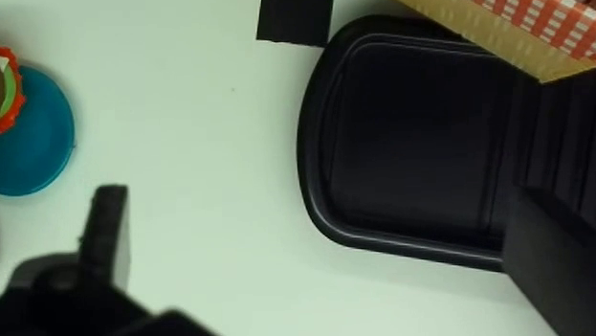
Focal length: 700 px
Judging by eye, pixel [483, 69] is 49.6 centimetres from the camera.
Between pixel [337, 63] and pixel [100, 298], the greater distance from the camera belongs to pixel [337, 63].
The distance between the camera and pixel [114, 21] comes out to 51.2 centimetres.
Pixel [354, 190] lies at roughly 51.2 centimetres from the camera.
From the lens, pixel [569, 30] is about 35.6 centimetres away.
